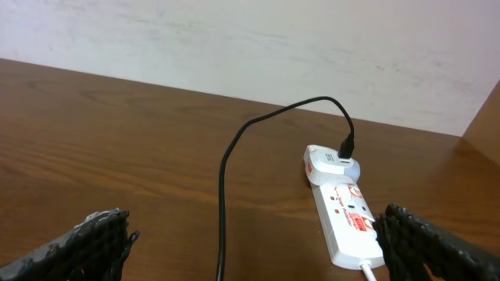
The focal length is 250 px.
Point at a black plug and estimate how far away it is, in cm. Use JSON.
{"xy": [346, 149], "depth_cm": 34.3}
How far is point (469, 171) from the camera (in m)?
0.507
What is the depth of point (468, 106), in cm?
61.2
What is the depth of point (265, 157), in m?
0.417
